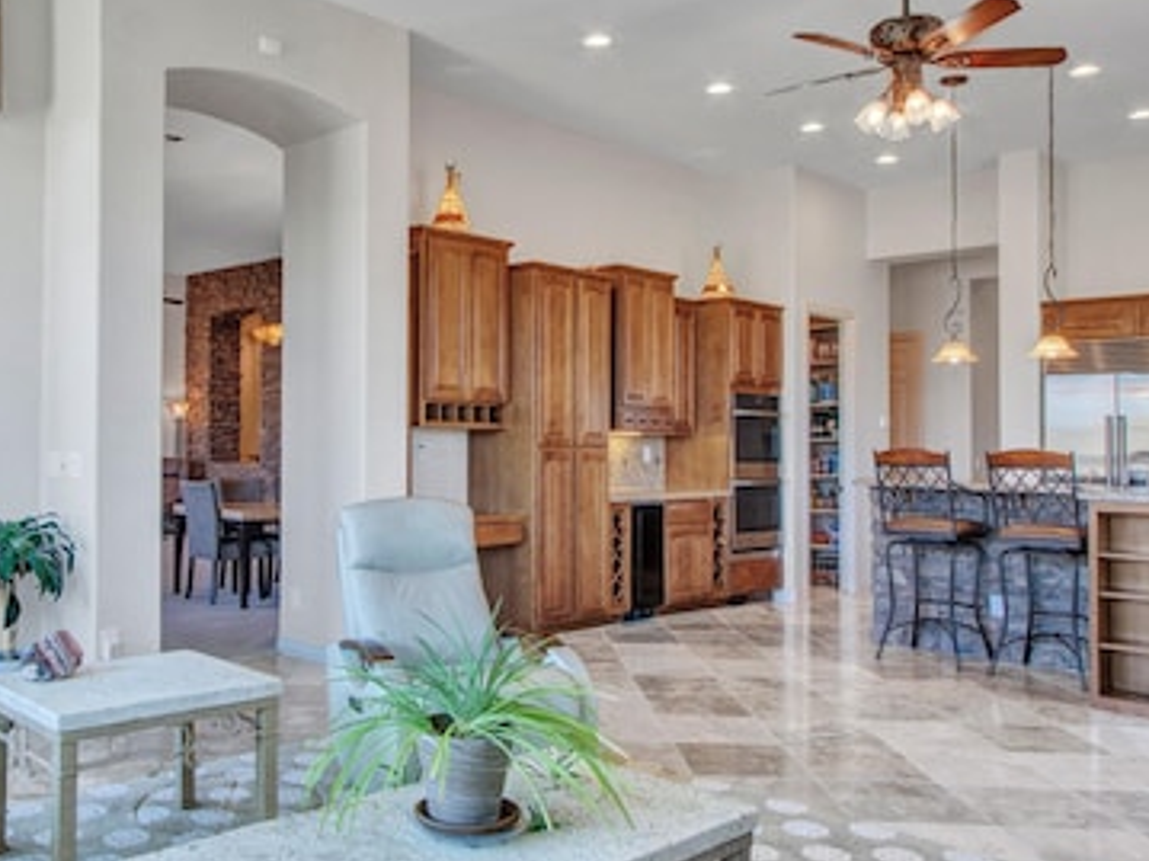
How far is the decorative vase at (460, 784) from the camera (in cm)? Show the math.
Opposite edges: (466, 736), (466, 833)
Physical size ~ 18.8 cm
Apparent size = 833 - 736 = 97 px
Focal length ~ 1080 px
Distance from the camera = focal length * physical size / apparent size = 1080 * 18.8 / 97 = 209.3 cm
